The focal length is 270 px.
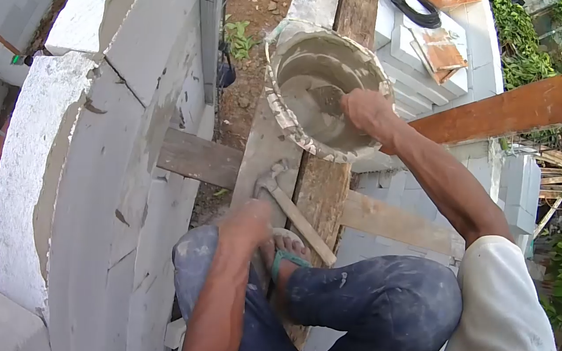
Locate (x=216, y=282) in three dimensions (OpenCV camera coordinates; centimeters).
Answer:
(-9.2, 15.2, 36.1)

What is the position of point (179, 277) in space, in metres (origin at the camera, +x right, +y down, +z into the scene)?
(-0.166, 0.164, 0.400)

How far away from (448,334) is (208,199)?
87.29 inches

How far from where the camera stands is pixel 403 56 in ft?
4.263

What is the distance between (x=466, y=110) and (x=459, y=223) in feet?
5.088

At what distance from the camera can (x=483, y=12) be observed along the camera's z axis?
1.280 metres

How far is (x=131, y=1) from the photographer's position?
206 mm

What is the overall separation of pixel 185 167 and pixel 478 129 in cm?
152.9

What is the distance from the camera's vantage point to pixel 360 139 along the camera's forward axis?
23.63 inches

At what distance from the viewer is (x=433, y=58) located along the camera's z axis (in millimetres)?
1296

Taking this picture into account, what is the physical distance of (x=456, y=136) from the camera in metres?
1.406

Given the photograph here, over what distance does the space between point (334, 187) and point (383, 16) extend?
4.525 feet

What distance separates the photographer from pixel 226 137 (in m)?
2.387

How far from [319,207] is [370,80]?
0.346m

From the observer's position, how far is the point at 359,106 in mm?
463

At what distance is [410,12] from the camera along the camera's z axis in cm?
126.6

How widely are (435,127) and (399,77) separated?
1.443 ft

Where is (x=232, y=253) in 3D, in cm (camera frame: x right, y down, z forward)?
(-7.1, 11.4, 38.2)
